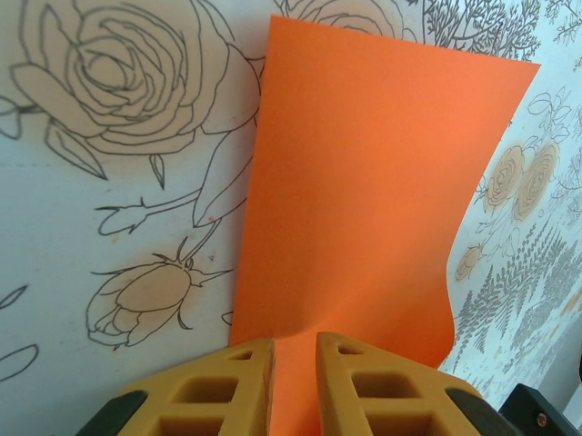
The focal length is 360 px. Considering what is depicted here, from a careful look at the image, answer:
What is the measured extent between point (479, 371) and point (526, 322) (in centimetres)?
7.2

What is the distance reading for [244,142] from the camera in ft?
0.215

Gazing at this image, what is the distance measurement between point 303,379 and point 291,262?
45mm

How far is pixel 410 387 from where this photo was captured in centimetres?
6.6

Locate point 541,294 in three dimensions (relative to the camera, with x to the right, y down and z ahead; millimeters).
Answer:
(206, 62, 288)

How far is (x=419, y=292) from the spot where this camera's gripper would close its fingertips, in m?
0.065

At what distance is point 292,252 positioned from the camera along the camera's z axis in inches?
3.24

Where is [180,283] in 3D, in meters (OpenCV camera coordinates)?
(-0.021, 0.013, 0.069)

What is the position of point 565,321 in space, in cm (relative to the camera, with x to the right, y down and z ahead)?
(34.3, 12.7, 43.7)

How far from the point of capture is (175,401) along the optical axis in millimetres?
63

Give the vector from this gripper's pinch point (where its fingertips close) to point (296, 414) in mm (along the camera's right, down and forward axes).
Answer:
(1, 28, 20)

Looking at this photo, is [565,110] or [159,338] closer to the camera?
[159,338]

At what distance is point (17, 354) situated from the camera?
0.182 ft

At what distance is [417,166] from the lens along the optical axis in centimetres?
9.9

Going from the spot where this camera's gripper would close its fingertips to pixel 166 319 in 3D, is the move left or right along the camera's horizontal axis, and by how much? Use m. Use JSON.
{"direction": "left", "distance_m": 0.026}

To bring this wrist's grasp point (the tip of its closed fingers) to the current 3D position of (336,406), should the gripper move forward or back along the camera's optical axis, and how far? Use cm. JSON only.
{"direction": "back", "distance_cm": 3.4}

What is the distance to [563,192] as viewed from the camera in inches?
8.30

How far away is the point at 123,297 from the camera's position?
63mm

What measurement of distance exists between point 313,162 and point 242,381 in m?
0.046

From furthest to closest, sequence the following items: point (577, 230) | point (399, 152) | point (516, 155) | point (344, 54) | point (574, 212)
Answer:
1. point (577, 230)
2. point (574, 212)
3. point (516, 155)
4. point (399, 152)
5. point (344, 54)

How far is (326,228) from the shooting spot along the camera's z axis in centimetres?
8.6

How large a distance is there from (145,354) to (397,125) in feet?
0.248

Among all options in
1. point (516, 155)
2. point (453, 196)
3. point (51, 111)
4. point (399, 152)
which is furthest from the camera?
point (516, 155)

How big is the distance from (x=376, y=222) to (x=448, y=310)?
8.5 centimetres

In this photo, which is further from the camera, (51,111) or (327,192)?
(327,192)

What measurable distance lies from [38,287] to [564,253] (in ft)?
1.128

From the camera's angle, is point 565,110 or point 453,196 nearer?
point 453,196
